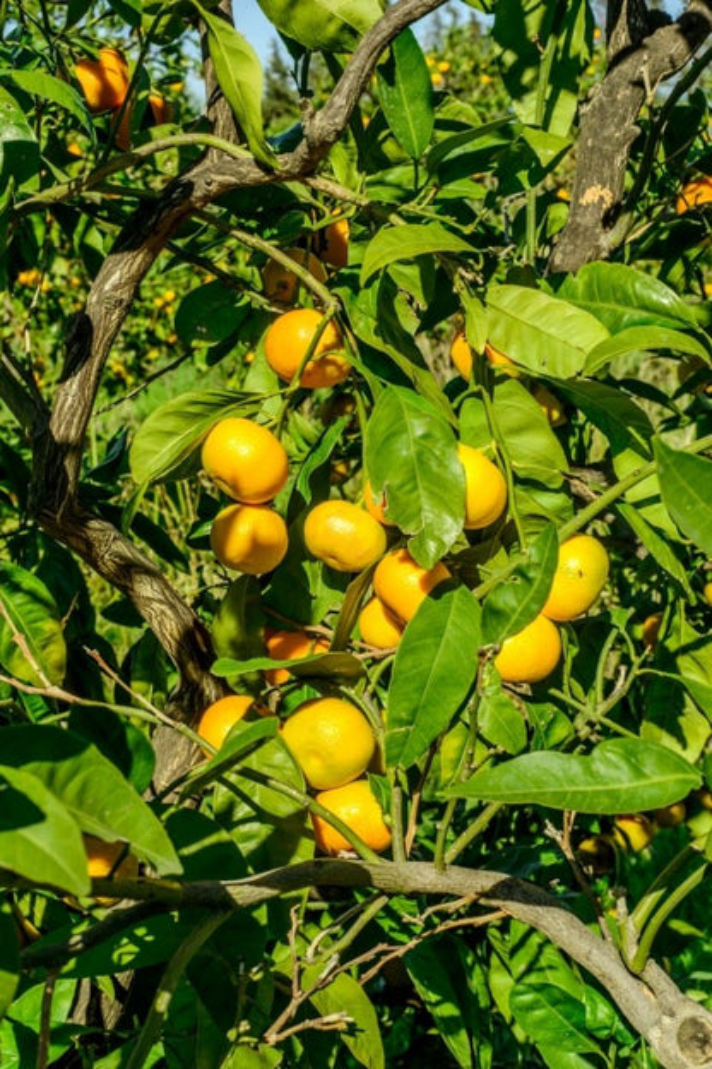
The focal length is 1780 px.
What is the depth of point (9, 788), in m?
0.863
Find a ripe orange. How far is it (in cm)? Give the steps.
Position in the image: (329, 740)
Opposite edges: (303, 703), (355, 778)
Size in pixels = sqrt((355 - 303)^2 + (778 - 703)^2) = 91 px
Real size: about 6.3 cm
Distance = focal length * real size / size in pixels = 1780 * 6.3 / 91 = 123.2 cm
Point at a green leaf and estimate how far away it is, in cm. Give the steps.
Position in the image: (589, 780)
Opposite edges: (445, 794), (699, 773)
Size in pixels = sqrt((699 - 445)^2 + (794 - 773)^2) = 255 px
Real size: about 15.4 cm
Distance = focal length * real size / size in pixels = 1780 * 15.4 / 255 = 107.5 cm
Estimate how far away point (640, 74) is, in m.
1.539
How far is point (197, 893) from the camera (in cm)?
100.9
